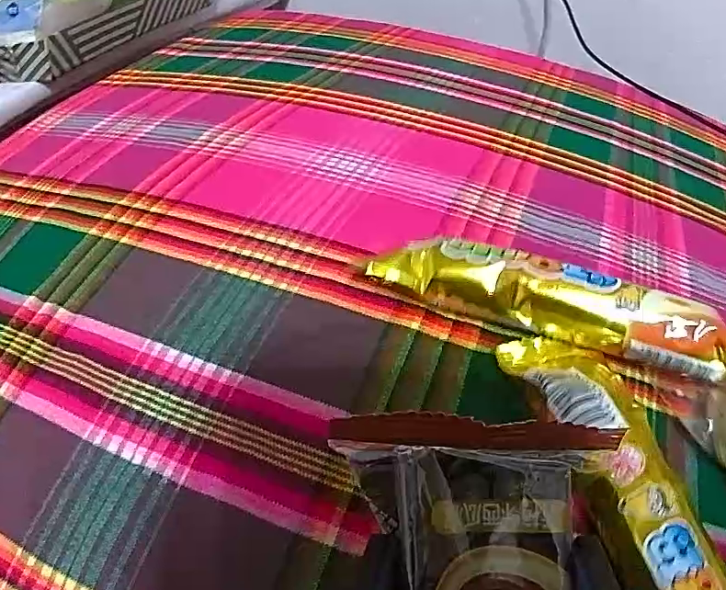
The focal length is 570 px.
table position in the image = (130, 360)
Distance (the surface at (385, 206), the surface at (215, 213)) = 6.9 cm
